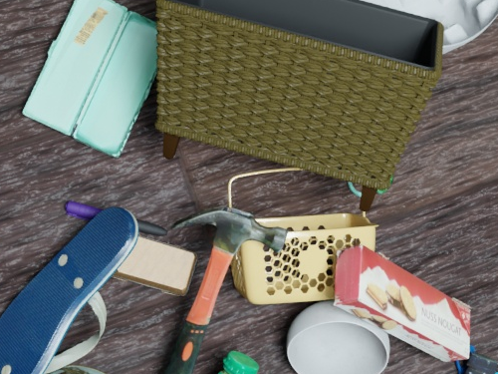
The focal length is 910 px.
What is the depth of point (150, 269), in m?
1.135
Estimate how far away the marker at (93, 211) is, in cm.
118.1
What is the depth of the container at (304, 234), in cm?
118.5
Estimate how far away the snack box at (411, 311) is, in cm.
117.7
